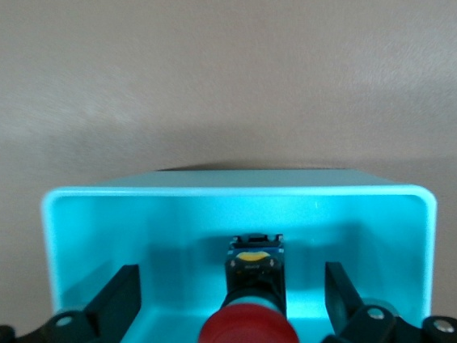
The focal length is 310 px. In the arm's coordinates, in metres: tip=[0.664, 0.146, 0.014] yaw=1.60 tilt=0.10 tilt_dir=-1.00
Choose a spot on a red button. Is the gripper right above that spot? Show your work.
Red button: at (247, 328)
Going straight down, the gripper lands at: (234, 270)
Gap right in the picture: about 0.013 m
Gap up in the picture: about 0.006 m (as if seen from straight overhead; perspective puts the point's pixel below the landing spot)
Picture right, in the arm's axes = (cos(yaw), sin(yaw)) = (cos(1.60), sin(1.60)) = (-0.029, 1.000)
Picture up, in the arm's axes = (-sin(yaw), cos(yaw)) = (-1.000, -0.029)
Move = gap right * picture right + gap up * picture up = 0.013 * (-0.029, 1.000) + 0.006 * (-1.000, -0.029) = (-0.006, 0.013) m
New position = tip + move = (0.664, 0.146) + (-0.006, 0.013) = (0.658, 0.159) m
Distance to move = sqrt((-0.006)^2 + 0.013^2) = 0.014 m
Lined up (within 0.02 m)? 0.014 < 0.02, so yes
